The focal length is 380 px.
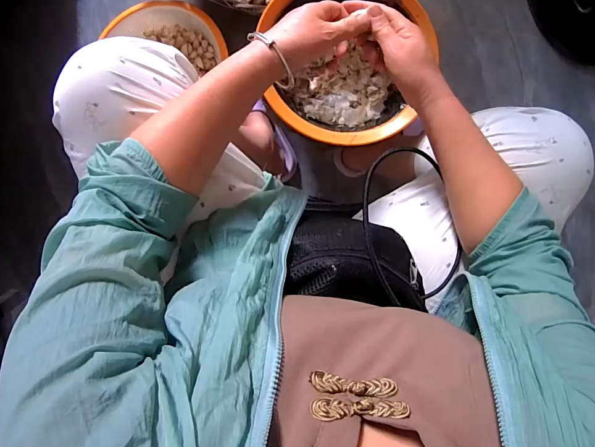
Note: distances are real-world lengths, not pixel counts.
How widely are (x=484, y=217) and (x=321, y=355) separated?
238 mm

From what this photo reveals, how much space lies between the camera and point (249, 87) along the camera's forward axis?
33.4cm

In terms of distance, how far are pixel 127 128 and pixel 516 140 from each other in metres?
0.426

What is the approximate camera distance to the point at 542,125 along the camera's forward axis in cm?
37.1

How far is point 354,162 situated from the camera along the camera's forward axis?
0.764 meters

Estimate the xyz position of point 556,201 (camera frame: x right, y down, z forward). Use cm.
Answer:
(30.3, -2.4, 37.0)

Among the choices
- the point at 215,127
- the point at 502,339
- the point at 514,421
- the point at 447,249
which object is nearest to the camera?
the point at 514,421

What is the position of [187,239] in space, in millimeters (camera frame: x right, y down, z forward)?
(-115, 17, 387)

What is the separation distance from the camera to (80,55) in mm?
317

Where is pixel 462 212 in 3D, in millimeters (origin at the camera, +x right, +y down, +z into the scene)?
(175, -11, 378)

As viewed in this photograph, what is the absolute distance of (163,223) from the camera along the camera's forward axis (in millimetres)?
320

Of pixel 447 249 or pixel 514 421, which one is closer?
pixel 514 421

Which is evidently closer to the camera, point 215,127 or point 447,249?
point 215,127

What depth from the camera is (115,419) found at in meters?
0.140

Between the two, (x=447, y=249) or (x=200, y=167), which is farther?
(x=447, y=249)

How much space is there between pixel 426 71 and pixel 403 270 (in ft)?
0.685

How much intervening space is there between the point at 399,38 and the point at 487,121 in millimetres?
165

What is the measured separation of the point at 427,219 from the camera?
440 millimetres

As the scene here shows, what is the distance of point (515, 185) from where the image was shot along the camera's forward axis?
1.165 feet

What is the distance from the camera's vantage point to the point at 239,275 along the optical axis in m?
0.273

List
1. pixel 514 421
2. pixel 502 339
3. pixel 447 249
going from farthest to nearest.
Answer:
pixel 447 249, pixel 502 339, pixel 514 421

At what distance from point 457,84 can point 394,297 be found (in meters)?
0.646

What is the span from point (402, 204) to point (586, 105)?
0.779 meters
